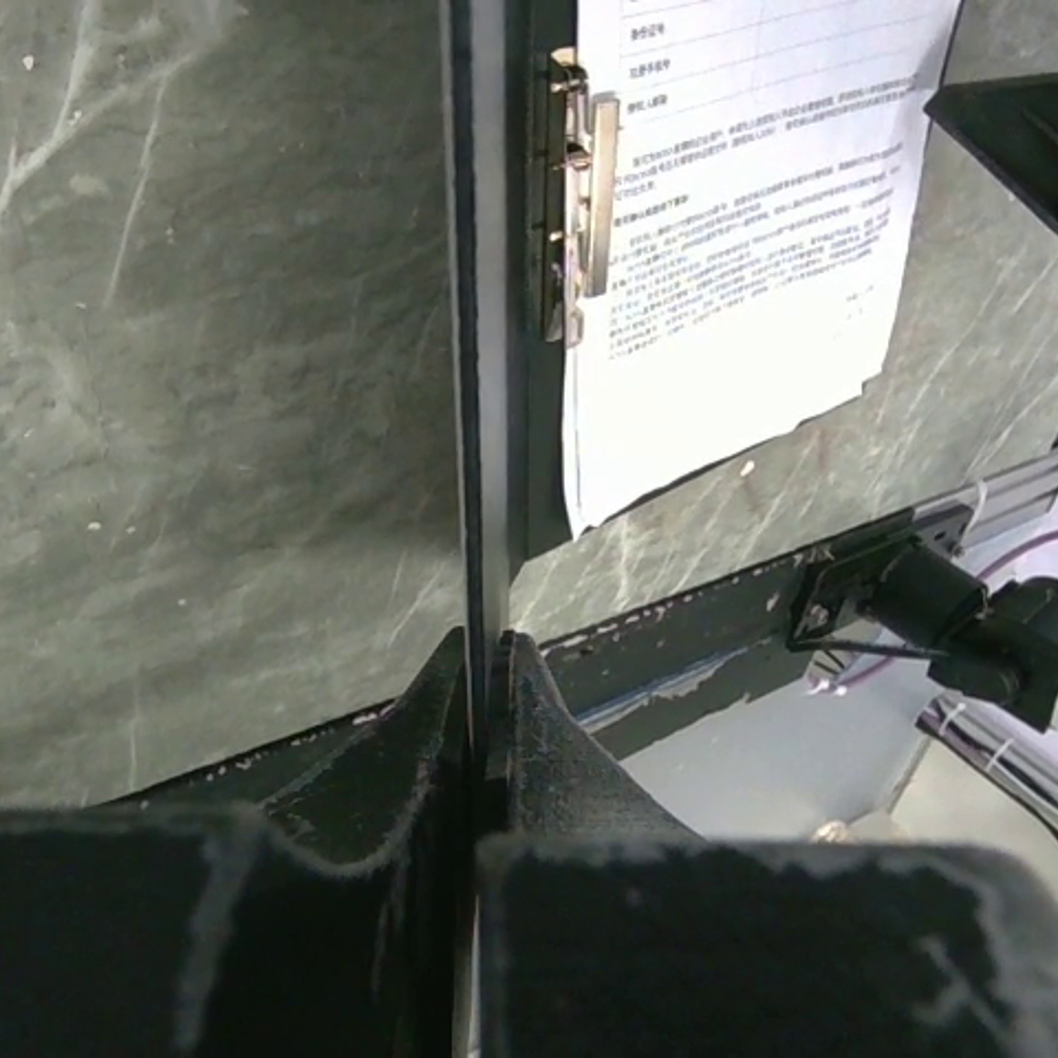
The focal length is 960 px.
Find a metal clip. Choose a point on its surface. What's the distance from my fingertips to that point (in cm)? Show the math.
Where the fingertips would meet: at (494, 647), depth ≈ 14.9 cm
Metal clip: at (578, 153), depth ≈ 31.3 cm
Ahead = object depth − fingertip depth = 31.3 − 14.9 = 16.4 cm
Right of the fingertips ≈ 2.1 cm
Down from the fingertips ≈ -14.3 cm
Straight-line distance = √(ahead² + right² + down²) = √(16.4² + 2.1² + (-14.3)²) = 21.9 cm
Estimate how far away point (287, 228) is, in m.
0.270
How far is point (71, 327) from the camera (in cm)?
24.7
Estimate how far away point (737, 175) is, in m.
0.370
